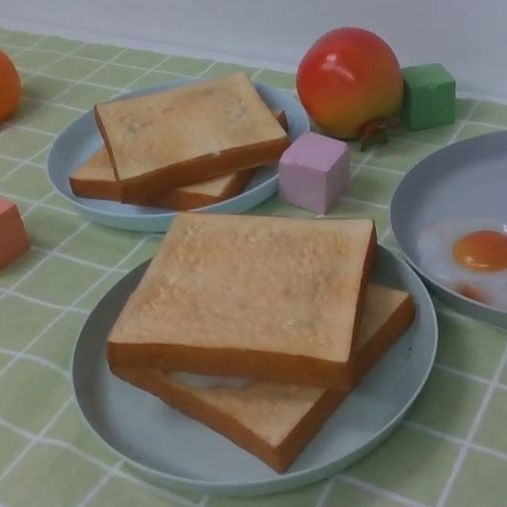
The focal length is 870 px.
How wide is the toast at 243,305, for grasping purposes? 116 mm
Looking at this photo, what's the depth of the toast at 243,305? 430 mm
